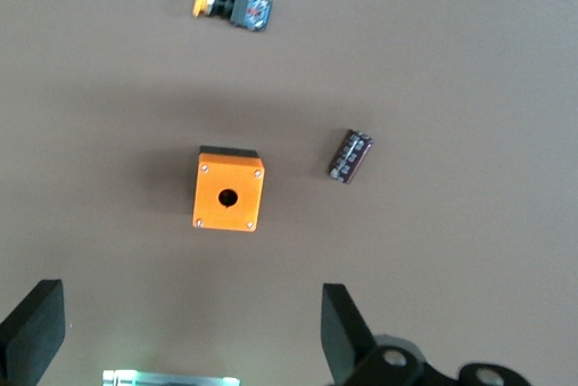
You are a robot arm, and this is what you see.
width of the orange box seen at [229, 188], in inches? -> about 2.8 in
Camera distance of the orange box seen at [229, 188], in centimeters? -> about 48.8 cm
